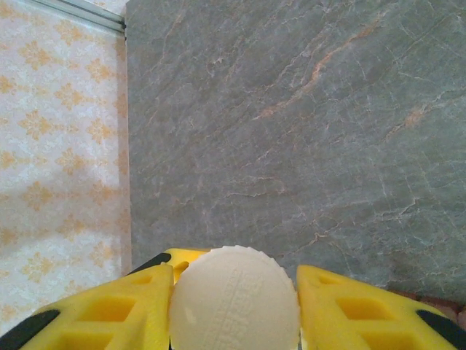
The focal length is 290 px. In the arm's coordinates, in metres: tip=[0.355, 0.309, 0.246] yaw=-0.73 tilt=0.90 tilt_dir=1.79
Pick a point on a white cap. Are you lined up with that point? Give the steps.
White cap: at (235, 299)
Spot straight below the gripper: (237, 279)
Offset right in the picture ≈ 0.007 m
Offset up in the picture ≈ -0.002 m
Picture right, in the arm's axes = (cos(yaw), sin(yaw)) = (cos(-0.73), sin(-0.73)) = (0.745, -0.667)
Picture up, in the arm's axes = (-sin(yaw), cos(yaw)) = (0.667, 0.745)
Move = offset right * picture right + offset up * picture up = 0.007 * (0.745, -0.667) + (-0.002) * (0.667, 0.745) = (0.004, -0.006) m
Goal = tip + move = (0.355, 0.309) + (0.004, -0.006) = (0.359, 0.303) m
Length of the move = sqrt(0.004^2 + (-0.006)^2) = 0.007 m
Lined up (within 0.02 m)? 0.007 < 0.02, so yes
